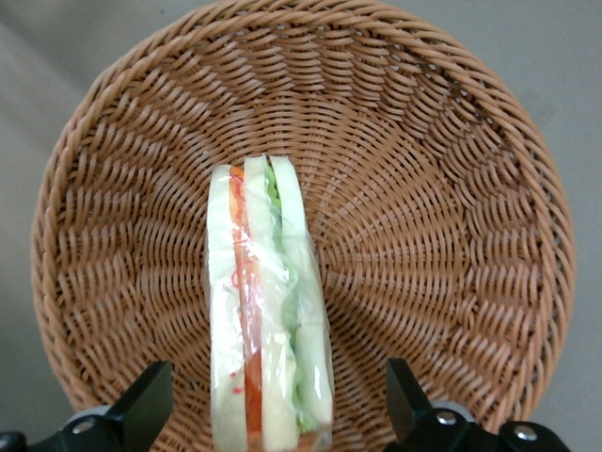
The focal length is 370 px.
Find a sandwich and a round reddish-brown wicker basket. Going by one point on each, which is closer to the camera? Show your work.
Sandwich: pixel (270, 312), depth ≈ 14.9 cm
Round reddish-brown wicker basket: pixel (451, 188), depth ≈ 22.4 cm
Comparison: 14.9 < 22.4
Closer: sandwich
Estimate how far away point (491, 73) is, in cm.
17.4
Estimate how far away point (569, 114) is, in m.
0.23
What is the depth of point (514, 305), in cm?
20.0
